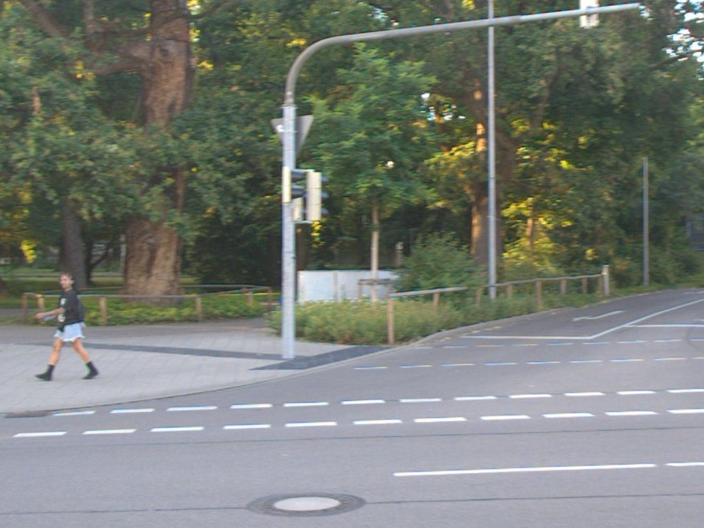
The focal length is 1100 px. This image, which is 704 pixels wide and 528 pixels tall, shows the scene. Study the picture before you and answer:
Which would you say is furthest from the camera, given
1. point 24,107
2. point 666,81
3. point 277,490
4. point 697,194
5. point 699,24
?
point 697,194

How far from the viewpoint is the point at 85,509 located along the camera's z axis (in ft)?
25.8

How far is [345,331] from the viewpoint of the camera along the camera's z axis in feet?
72.1

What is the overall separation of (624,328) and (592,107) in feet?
43.9

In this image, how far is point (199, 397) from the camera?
14888 mm

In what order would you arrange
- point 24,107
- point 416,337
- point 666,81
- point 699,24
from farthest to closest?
point 666,81
point 699,24
point 24,107
point 416,337

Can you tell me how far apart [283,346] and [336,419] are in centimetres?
1008

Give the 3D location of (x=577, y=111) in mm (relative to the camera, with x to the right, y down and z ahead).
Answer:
(7612, -4920, 36438)

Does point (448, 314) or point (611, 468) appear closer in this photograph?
point (611, 468)

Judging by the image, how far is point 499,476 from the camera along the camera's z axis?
8441 mm

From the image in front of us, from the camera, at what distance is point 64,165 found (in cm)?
2614

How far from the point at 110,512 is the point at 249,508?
0.93 m

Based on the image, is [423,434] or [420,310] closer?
[423,434]

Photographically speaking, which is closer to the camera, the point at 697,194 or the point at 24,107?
the point at 24,107

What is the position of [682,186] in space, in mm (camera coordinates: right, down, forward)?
(17075, -3834, 55479)

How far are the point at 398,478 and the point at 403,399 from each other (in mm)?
5388

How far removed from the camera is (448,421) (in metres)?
11.7

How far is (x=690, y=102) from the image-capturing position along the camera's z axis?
37.7 metres

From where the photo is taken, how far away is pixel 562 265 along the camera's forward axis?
41357 millimetres

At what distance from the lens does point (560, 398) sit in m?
13.4

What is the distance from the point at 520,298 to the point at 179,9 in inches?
479

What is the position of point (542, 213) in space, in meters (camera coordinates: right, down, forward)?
(6.92, -1.76, 39.42)

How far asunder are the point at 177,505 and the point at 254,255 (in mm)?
53592
